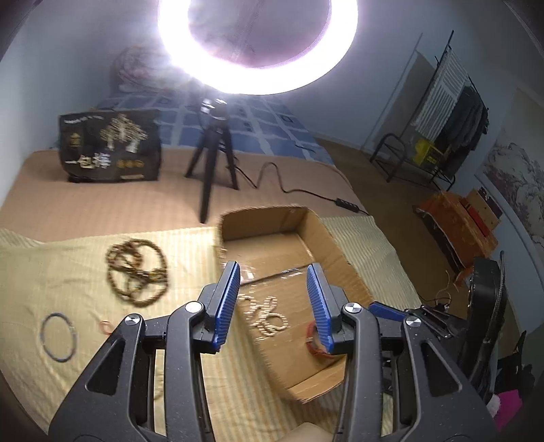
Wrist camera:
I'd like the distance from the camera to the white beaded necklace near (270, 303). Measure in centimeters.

27.7

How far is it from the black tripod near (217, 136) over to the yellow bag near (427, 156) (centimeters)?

221.0

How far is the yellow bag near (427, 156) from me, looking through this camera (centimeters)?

166.5

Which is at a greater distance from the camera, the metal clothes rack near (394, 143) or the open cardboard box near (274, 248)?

metal clothes rack

